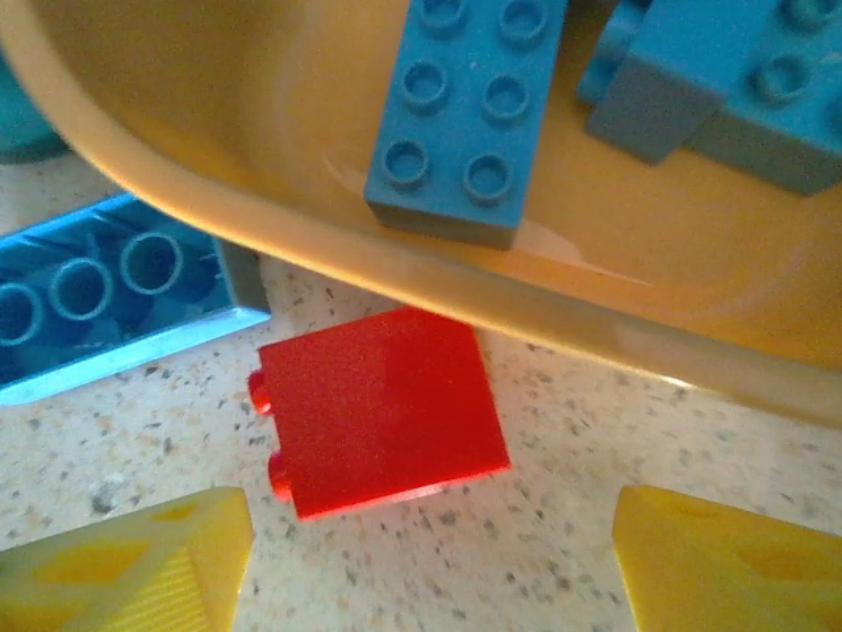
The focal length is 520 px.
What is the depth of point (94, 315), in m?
0.10
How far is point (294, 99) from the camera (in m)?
0.12
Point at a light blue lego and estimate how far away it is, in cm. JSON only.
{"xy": [105, 310], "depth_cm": 10.4}
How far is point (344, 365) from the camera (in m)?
0.09
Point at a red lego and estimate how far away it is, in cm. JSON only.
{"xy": [382, 408], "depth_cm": 8.9}
